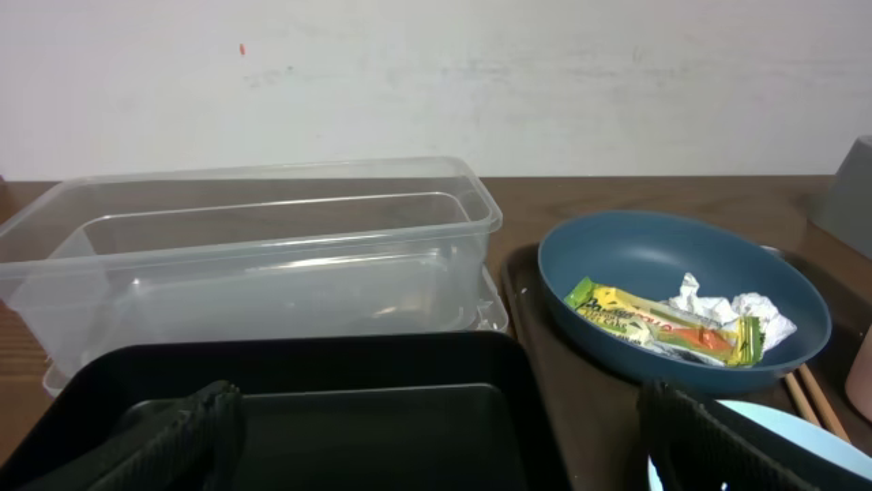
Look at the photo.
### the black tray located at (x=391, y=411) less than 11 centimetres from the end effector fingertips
no

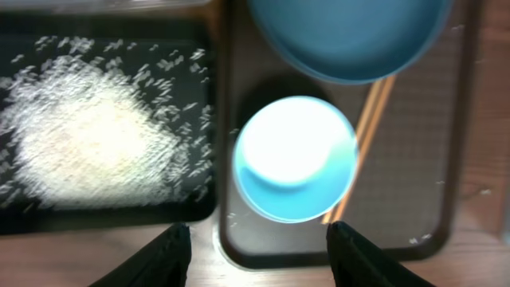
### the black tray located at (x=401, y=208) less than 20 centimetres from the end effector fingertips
no

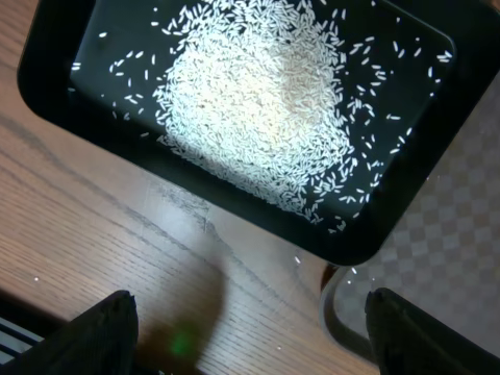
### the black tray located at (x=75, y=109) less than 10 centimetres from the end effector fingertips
no

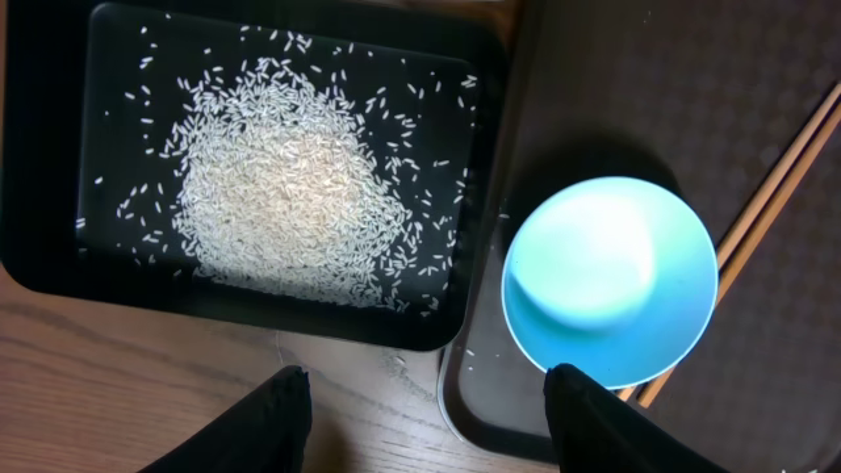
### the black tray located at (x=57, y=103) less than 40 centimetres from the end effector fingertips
yes

